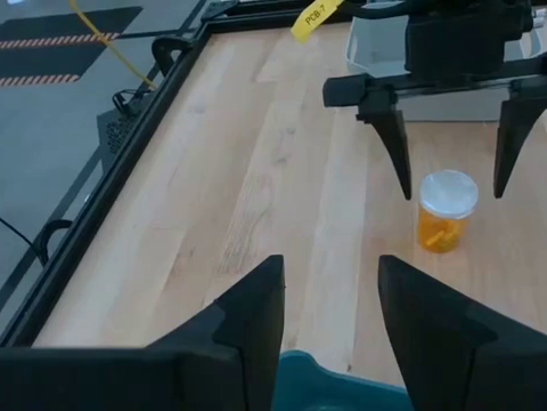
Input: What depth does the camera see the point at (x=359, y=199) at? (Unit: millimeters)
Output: about 378 millimeters
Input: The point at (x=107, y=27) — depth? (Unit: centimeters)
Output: about 302.3 centimeters
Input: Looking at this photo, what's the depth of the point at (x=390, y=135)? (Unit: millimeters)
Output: about 269 millimeters
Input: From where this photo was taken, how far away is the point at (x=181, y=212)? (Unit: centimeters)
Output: about 42.2 centimeters
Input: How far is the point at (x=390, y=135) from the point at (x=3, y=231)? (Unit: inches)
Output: about 81.0 inches
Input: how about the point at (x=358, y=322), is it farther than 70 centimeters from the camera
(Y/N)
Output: N
